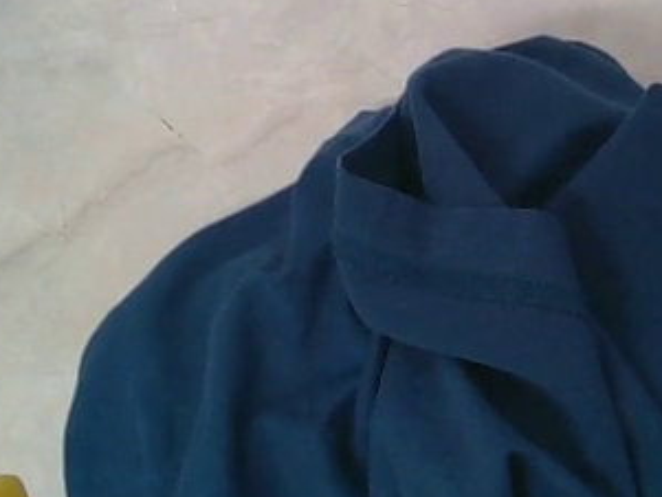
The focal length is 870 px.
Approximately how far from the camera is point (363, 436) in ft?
0.863

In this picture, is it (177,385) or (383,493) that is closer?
(383,493)

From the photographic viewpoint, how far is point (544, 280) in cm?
21.8

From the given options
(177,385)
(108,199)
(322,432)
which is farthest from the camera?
(108,199)

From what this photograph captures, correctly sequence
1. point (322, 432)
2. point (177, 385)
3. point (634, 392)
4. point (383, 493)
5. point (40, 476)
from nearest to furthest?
point (634, 392), point (383, 493), point (322, 432), point (177, 385), point (40, 476)

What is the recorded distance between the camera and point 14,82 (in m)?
0.469

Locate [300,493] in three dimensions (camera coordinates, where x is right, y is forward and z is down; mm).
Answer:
(-8, 268, 73)

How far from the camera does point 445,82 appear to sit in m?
0.259

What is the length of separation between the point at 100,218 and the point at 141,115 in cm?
5.3

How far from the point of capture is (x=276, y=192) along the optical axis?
0.369 meters

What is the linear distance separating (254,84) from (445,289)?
0.194m

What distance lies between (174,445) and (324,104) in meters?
0.156

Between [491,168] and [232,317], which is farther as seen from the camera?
[232,317]

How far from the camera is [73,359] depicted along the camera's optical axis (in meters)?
0.385

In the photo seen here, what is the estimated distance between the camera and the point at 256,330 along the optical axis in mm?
287

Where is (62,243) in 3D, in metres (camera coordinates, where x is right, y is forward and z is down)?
(-0.120, 0.411, -0.003)

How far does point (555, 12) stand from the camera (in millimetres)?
340

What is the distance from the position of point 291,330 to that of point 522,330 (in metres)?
0.091

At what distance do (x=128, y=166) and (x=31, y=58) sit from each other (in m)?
0.107

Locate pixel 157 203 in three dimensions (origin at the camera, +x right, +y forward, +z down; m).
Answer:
(-0.075, 0.395, -0.021)

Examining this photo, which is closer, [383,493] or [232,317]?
[383,493]

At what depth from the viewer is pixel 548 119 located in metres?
0.242

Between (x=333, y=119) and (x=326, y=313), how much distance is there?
11.4 cm
